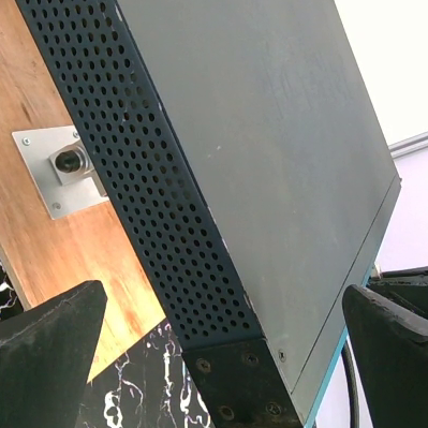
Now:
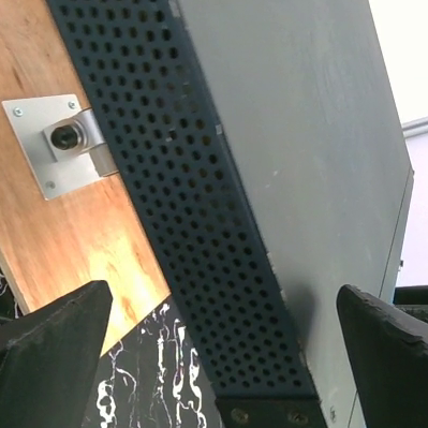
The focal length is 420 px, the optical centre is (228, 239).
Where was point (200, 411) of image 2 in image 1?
[208, 426]
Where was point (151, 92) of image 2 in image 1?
[108, 83]
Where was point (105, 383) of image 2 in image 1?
[112, 394]
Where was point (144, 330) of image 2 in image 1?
[149, 344]
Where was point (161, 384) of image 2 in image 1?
[168, 398]
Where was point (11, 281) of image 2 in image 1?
[20, 293]
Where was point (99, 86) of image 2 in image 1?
[68, 83]
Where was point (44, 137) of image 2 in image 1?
[50, 163]
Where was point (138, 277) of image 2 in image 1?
[142, 292]
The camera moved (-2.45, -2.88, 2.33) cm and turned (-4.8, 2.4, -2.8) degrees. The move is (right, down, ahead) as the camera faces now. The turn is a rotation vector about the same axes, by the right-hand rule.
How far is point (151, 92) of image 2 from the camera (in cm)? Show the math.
Same point in image 1: (108, 83)
Lens distortion: small
With the camera's turn undone = (108, 83) rotated by (4.8, -2.4, 2.8) degrees = (93, 33)
Shift in y = 33 - 92 = -59 px
Pixels from centre = 33 - 239 = -206 px
Depth = (focal length * move down - pixels from centre * move ahead) / shift = (420 * (-2.88) - (-206) * 2.33) / (-59) = (-1209.6 - (-479.98)) / (-59) = -729.62 / (-59) = 12.4 cm
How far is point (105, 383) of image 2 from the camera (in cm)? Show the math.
Same point in image 1: (112, 394)
Lens distortion: small
With the camera's turn undone = (112, 394) rotated by (4.8, -2.4, 2.8) degrees = (90, 351)
Shift in y = 351 - 383 = -32 px
Pixels from centre = 351 - 239 = 112 px
Depth = (focal length * move down - pixels from centre * move ahead) / shift = (420 * (-2.88) - 112 * 2.33) / (-32) = (-1209.6 - 260.96) / (-32) = -1470.56 / (-32) = 46.0 cm
